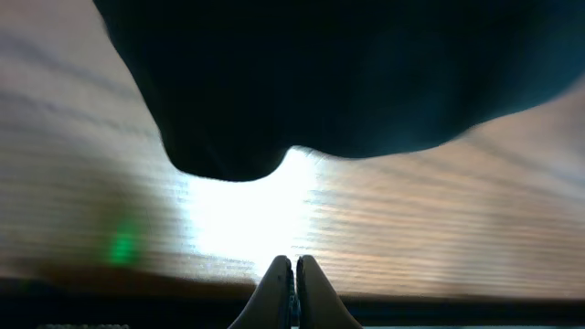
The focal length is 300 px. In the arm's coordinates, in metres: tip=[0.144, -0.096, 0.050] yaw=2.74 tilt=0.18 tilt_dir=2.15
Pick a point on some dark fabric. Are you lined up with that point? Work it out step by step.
Dark fabric: pixel (362, 78)
Going straight down, the gripper lands at: (274, 167)
Offset right in the picture ~ 0.038 m
Offset up in the picture ~ 0.042 m
Picture right, in the arm's axes = (cos(yaw), sin(yaw)) = (cos(2.74), sin(2.74)) = (-0.920, 0.391)
Picture up, in the arm's axes = (-sin(yaw), cos(yaw)) = (-0.391, -0.920)
Move = offset right * picture right + offset up * picture up = 0.038 * (-0.920, 0.391) + 0.042 * (-0.391, -0.920) = (-0.051, -0.024) m
New position = tip + move = (0.144, -0.096) + (-0.051, -0.024) = (0.093, -0.120) m
Length of the move = sqrt((-0.051)**2 + (-0.024)**2) = 0.056 m
Lined up (within 0.02 m)? 0.056 >= 0.02, so no
